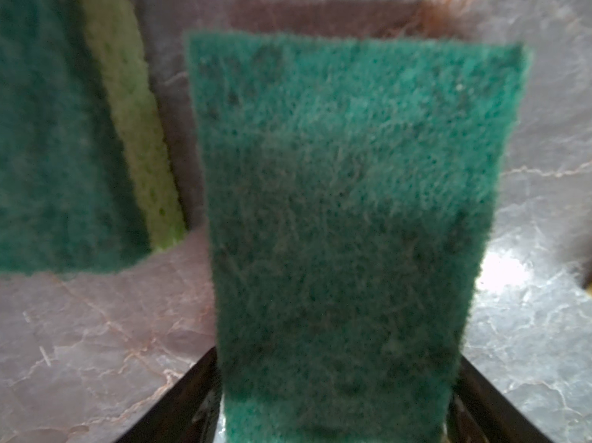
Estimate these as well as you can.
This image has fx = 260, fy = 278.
Question: Depth to the green sponge at (54,213), please.
Answer: 63 mm

Question: Calculate the tool-frame translation, excluding approach, that aligns the gripper with the green sponge at (54,213).
Answer: left: 67 mm and up: 59 mm

